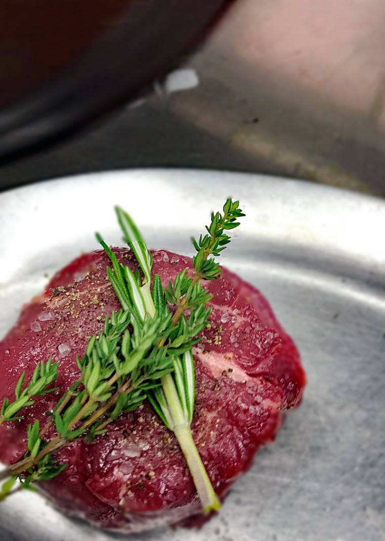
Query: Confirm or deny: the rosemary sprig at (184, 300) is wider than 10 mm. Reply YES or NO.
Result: YES
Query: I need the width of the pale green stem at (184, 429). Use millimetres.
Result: About 5 mm.
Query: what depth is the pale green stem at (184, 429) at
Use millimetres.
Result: Maybe 220 mm.
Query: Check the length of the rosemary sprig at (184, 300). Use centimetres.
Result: Roughly 9.3 cm at its longest.
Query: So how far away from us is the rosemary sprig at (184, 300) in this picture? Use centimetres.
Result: About 21.1 cm from the camera.
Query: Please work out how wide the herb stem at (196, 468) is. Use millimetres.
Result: Close to 5 mm.
